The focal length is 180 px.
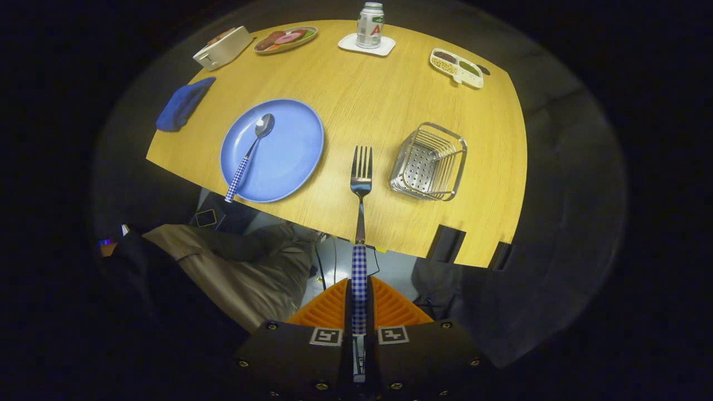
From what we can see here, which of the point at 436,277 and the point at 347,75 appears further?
the point at 436,277

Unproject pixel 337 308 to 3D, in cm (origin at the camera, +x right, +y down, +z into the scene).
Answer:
(-1.4, 6.8, 9.2)

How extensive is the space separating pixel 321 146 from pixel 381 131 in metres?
0.12

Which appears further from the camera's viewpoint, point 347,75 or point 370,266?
point 370,266

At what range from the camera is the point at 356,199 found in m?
0.31

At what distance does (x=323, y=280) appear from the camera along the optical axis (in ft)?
3.40

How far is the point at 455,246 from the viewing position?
294 mm

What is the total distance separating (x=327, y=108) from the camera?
0.30 m

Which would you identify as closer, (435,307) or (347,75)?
(347,75)

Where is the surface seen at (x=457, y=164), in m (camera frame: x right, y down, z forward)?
(0.180, -0.093, 0.301)

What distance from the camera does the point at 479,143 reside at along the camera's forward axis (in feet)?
1.00

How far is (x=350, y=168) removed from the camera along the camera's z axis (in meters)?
0.30

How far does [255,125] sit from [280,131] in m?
0.06

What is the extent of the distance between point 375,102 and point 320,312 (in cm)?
37.5

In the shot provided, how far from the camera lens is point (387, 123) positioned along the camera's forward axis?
0.30 meters

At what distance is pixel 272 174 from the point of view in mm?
294

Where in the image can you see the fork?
(360, 178)

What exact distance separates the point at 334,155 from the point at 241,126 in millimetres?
210
